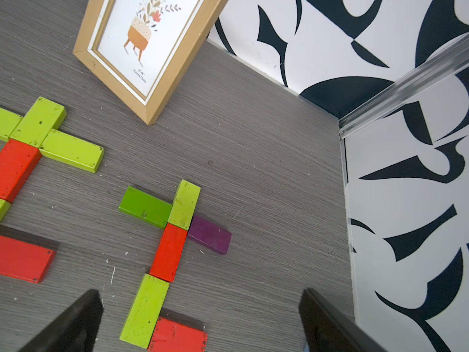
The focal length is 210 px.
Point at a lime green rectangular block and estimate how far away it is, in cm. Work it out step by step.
Position in the image: (43, 118)
Opposite edges: (25, 142), (55, 103)
Span in pixels = sqrt((55 - 25)**2 + (142 - 103)**2) = 49 px
True span ~ 5.7 cm
Distance from the camera = focal length * true span / span in pixels = 210 * 5.7 / 49 = 24.4 cm
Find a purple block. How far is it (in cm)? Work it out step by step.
Position in the image: (206, 233)
Opposite edges: (190, 225), (229, 244)
Span in pixels = sqrt((229 - 190)**2 + (244 - 225)**2) = 43 px
True span ~ 5.8 cm
Distance from the camera = focal length * true span / span in pixels = 210 * 5.8 / 43 = 28.3 cm
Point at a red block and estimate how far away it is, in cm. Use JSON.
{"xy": [0, 255], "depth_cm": 19.2}
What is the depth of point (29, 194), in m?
0.228
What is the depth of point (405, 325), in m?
0.322
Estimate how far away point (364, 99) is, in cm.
47.9
